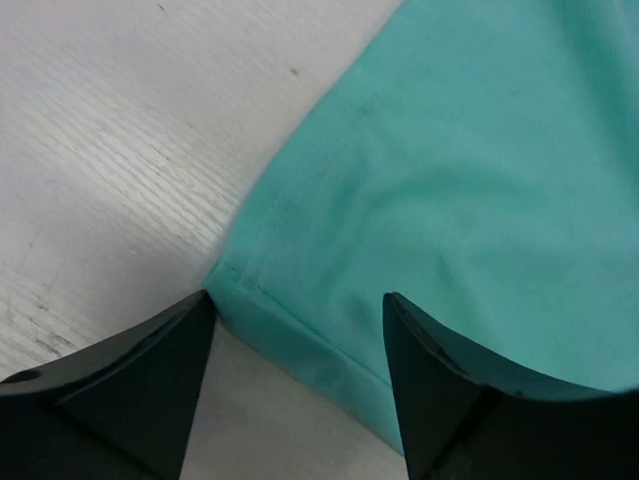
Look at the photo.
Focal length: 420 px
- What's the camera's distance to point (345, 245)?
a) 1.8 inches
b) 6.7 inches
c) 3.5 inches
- b) 6.7 inches
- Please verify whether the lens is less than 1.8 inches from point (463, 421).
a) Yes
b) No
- b) No
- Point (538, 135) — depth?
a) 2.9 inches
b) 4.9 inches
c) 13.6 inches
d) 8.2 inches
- d) 8.2 inches
